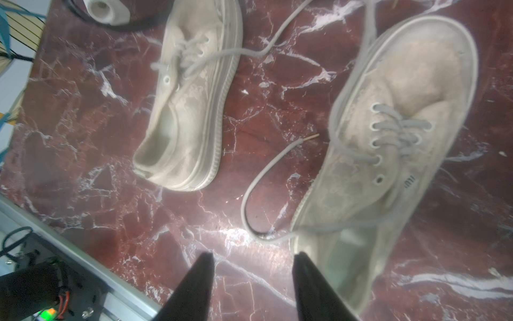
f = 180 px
Looking down the gripper's axis, the fingertips are behind the shoe at pixel (399, 110) by 10.2 cm.
The arm's lateral step to align the jaws with the shoe at pixel (399, 110) is 13.3 cm to the right.
